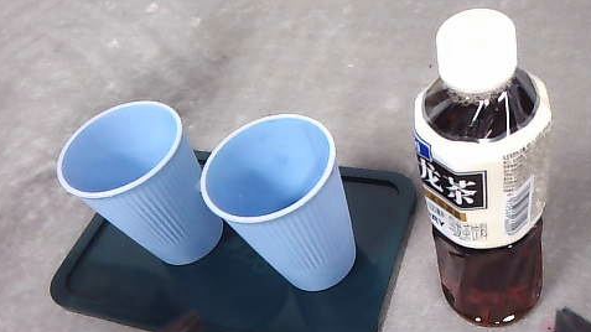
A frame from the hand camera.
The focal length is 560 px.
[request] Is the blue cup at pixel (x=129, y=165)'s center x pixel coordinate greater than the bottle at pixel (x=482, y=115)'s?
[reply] no
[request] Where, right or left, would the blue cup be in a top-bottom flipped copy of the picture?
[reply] left
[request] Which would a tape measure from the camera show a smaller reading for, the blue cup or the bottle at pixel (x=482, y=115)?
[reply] the bottle
